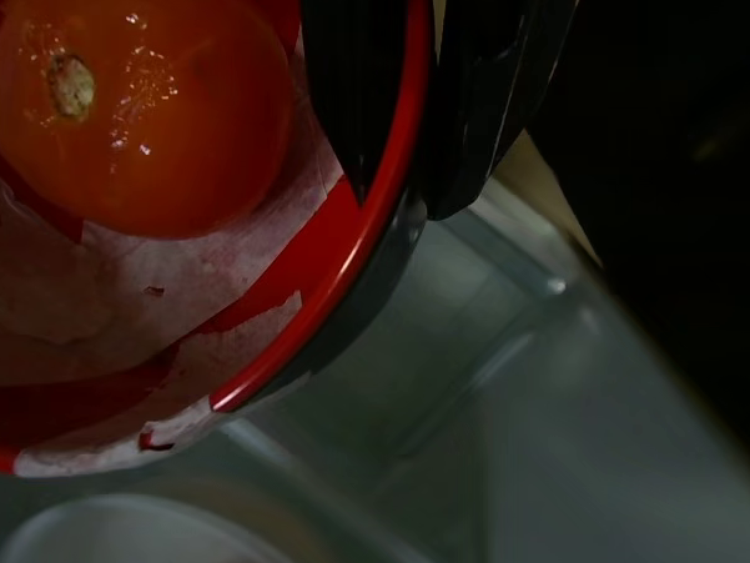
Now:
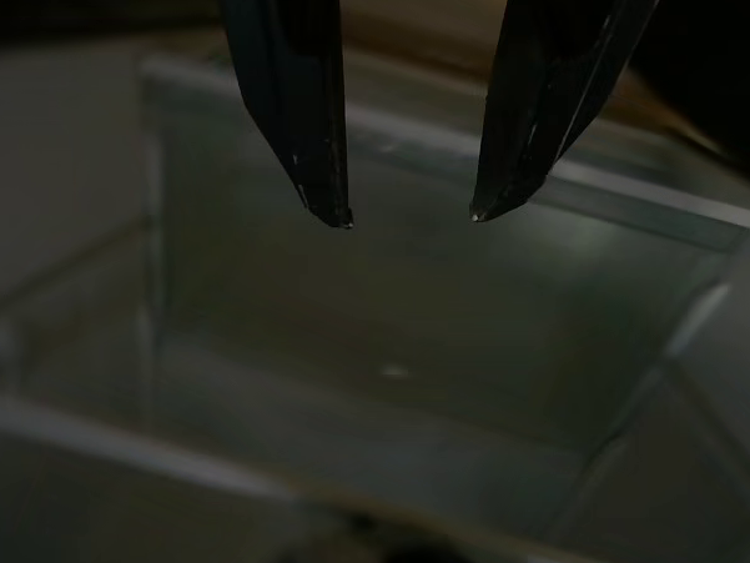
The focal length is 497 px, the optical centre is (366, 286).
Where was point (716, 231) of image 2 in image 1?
[534, 267]
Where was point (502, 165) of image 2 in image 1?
on the gripper
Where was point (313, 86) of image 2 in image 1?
on the gripper
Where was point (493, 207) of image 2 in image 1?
on the gripper
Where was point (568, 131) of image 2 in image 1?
on the gripper
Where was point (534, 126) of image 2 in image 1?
on the gripper
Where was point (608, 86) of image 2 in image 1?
on the gripper
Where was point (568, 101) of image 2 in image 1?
on the gripper
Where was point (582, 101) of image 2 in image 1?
on the gripper
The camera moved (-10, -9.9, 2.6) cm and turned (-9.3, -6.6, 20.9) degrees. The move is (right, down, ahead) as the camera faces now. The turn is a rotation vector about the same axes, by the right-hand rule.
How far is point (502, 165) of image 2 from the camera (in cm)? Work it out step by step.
Same point in image 1: it moves with the camera, so can't triangulate
Estimated depth: about 8.9 cm
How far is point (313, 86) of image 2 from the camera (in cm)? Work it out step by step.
Same point in image 1: it moves with the camera, so can't triangulate
Estimated depth: about 7.1 cm
